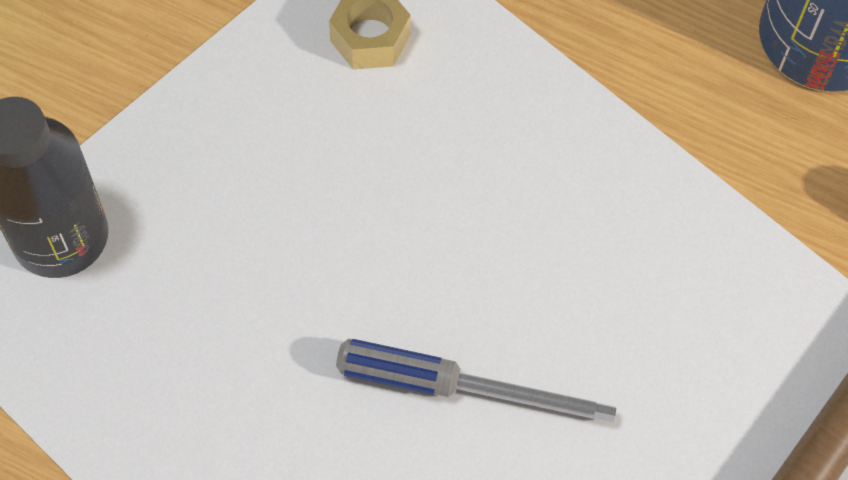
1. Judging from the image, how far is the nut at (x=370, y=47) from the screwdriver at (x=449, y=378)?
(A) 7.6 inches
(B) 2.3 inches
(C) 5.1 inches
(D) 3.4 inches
A
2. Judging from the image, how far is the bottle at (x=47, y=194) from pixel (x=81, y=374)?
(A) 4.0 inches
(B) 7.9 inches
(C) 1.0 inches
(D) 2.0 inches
A
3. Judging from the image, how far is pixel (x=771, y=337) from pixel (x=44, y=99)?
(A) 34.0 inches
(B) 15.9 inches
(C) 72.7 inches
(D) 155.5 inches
B
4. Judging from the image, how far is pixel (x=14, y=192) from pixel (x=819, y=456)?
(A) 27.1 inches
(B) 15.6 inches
B
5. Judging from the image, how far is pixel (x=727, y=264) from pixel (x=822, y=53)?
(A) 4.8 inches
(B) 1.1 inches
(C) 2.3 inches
A
